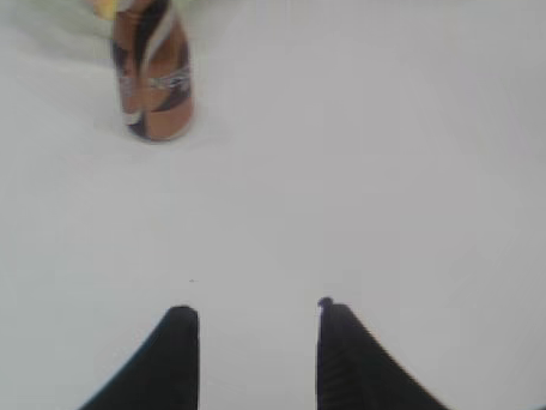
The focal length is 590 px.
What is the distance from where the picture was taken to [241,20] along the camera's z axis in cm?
57.5

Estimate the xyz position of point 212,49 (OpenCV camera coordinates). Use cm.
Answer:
(-5.6, -14.5, 54.5)

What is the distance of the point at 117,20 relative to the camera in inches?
15.54

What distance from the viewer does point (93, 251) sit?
40.4 centimetres

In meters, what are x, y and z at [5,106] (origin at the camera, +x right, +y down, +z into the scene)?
(-0.221, -0.082, 0.479)

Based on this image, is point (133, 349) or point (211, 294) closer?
point (133, 349)

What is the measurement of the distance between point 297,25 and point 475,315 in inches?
12.74

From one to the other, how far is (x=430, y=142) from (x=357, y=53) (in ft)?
0.40

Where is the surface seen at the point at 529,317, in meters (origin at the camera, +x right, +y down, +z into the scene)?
(0.171, 0.074, 0.406)

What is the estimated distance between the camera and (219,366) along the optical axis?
14.34 inches

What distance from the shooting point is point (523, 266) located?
430 mm

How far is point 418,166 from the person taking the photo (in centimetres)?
47.8

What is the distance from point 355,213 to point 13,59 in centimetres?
32.8

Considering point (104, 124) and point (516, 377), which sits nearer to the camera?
point (516, 377)

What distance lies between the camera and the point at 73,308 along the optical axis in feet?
1.24

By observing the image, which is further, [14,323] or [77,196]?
[77,196]

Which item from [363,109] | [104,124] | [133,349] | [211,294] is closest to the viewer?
[133,349]

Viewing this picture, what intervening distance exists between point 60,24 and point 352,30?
27.8 cm

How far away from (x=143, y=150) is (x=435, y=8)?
0.34 m

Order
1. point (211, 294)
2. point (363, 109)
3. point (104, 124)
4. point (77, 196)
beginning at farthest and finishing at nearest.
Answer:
point (363, 109), point (104, 124), point (77, 196), point (211, 294)

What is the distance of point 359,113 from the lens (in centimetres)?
51.0

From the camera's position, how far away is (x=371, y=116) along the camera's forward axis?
508mm

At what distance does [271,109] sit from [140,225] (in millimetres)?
158
